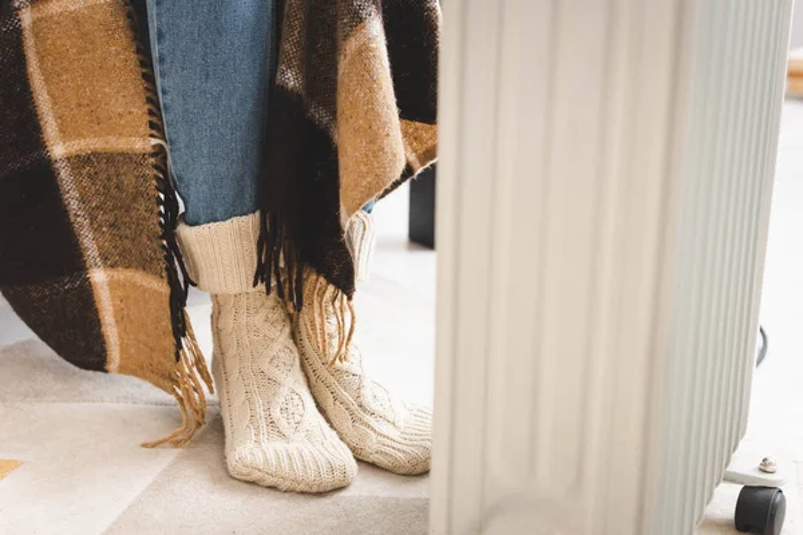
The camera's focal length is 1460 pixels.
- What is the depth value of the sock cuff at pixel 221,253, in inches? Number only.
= 65.4
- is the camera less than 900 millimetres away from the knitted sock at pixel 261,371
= No.
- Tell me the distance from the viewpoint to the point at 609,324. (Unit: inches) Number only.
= 49.0
